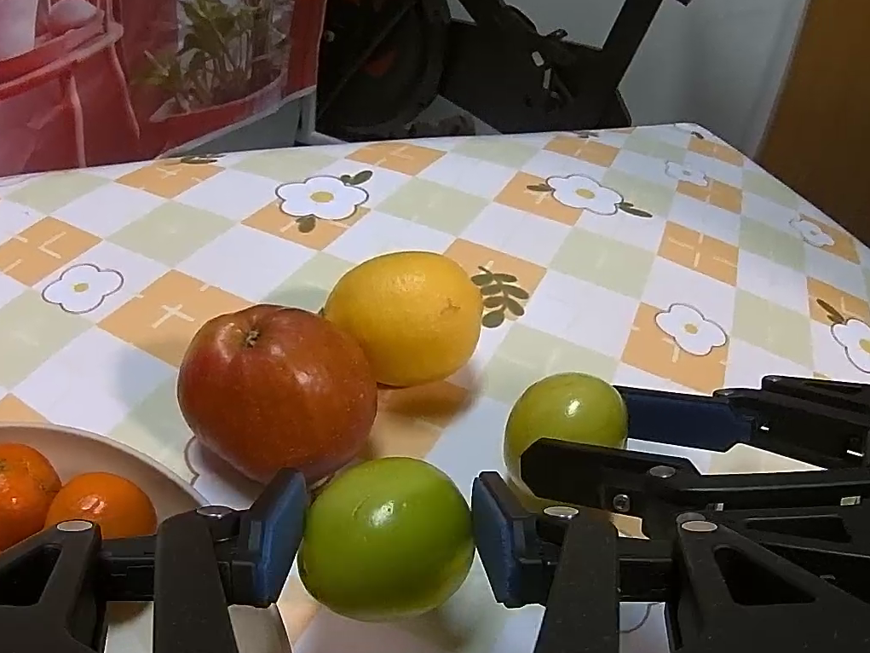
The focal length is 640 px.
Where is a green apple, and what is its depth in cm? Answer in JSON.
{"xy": [566, 405], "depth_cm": 19.8}
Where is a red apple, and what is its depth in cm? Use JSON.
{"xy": [277, 386], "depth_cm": 19.9}
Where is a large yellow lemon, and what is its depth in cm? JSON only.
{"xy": [414, 309], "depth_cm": 23.6}
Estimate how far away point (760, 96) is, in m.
1.158
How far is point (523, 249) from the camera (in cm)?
35.9
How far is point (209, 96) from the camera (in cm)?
104.0
